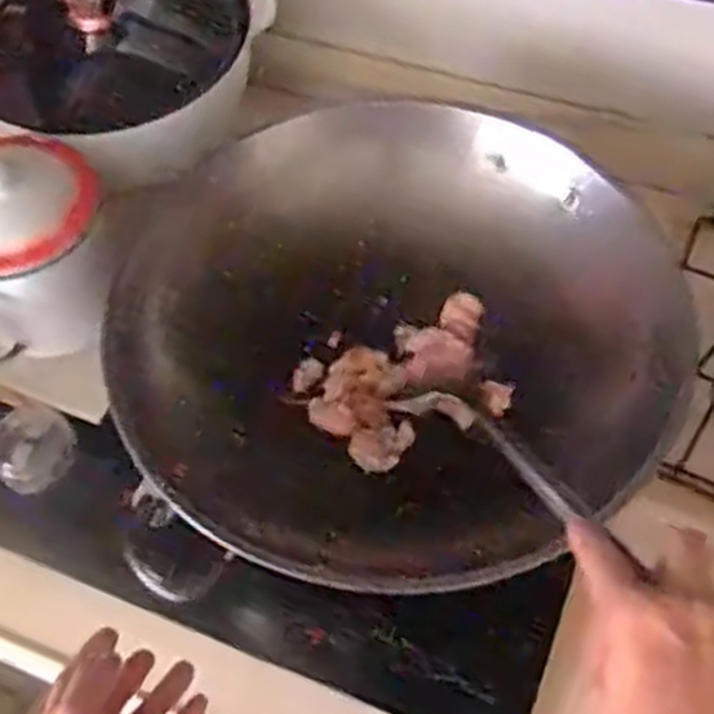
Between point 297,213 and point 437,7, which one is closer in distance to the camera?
point 297,213

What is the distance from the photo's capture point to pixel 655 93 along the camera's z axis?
2.611 feet

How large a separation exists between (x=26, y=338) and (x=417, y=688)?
0.384 meters

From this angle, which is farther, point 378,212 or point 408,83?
point 408,83

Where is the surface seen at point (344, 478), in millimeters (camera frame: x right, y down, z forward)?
(-9, 81, 650)

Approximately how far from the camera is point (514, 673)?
65.0 cm

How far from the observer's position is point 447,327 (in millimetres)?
711

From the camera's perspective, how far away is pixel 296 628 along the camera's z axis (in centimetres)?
68.5

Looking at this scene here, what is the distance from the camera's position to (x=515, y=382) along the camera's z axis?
2.294ft

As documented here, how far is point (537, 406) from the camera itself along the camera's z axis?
0.699 meters

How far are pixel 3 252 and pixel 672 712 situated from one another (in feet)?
1.581

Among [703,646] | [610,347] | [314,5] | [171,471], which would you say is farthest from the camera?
[314,5]

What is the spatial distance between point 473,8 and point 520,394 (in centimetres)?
36.5

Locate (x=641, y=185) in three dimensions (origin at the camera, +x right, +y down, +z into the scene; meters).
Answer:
(0.244, -0.147, 0.827)

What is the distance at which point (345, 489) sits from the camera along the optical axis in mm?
645

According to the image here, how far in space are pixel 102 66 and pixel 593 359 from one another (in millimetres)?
446

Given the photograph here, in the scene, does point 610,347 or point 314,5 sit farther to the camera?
point 314,5

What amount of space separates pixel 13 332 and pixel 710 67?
579 millimetres

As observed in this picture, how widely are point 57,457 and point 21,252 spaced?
171 mm

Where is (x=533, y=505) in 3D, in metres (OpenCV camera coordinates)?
(0.113, 0.095, 0.622)

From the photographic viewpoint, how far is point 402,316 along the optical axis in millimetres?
712

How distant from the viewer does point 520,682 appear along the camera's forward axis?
0.647 metres

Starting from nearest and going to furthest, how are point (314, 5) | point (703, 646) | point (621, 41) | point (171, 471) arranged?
point (703, 646) → point (171, 471) → point (621, 41) → point (314, 5)
